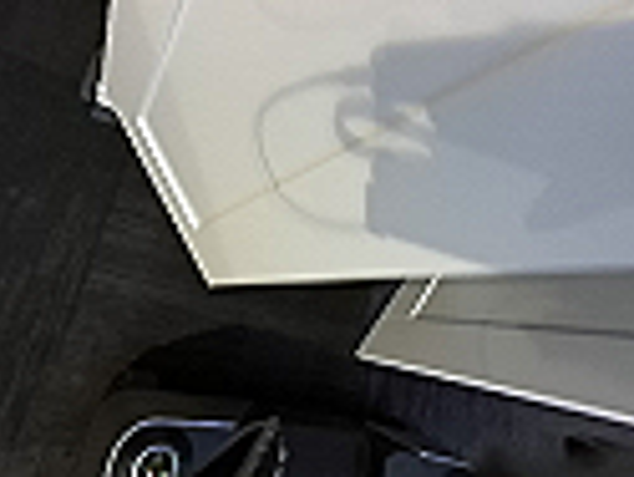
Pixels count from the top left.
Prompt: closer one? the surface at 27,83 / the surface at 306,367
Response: The surface at 27,83

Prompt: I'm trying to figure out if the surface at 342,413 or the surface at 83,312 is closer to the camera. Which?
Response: The surface at 83,312

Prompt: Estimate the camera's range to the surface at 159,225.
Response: 35.2 inches

